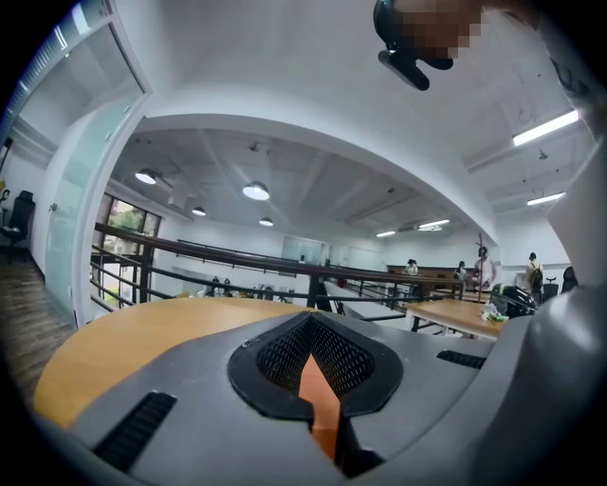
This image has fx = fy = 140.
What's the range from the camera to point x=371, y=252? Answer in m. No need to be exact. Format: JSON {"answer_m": 6.53}
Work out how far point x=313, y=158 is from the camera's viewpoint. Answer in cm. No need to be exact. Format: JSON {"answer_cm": 294}
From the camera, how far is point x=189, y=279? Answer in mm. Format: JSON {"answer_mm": 810}
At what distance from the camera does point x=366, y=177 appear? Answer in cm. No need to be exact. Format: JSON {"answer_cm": 321}
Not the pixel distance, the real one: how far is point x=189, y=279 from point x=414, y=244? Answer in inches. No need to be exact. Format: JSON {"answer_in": 279}
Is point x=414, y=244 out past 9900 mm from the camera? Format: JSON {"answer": false}
